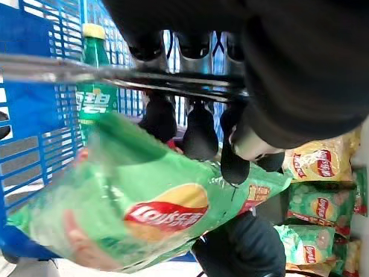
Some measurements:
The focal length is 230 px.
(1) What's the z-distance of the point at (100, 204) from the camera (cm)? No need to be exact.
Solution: approx. 10cm
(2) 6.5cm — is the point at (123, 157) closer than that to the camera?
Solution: no
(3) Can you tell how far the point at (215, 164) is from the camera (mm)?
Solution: approx. 130mm
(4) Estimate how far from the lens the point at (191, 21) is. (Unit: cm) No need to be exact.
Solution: approx. 7cm
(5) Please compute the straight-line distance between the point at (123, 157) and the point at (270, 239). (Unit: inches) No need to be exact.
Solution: approx. 6in
